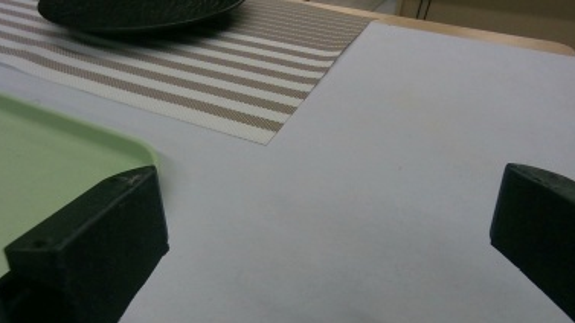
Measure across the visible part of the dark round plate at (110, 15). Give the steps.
True span ≈ 15.5 cm
Edge pixels: (43, 16), (212, 16)
Span in the image = 212 − 43 = 169 px
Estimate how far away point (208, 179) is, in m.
0.187
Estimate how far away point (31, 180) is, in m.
0.177
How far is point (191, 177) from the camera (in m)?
0.188
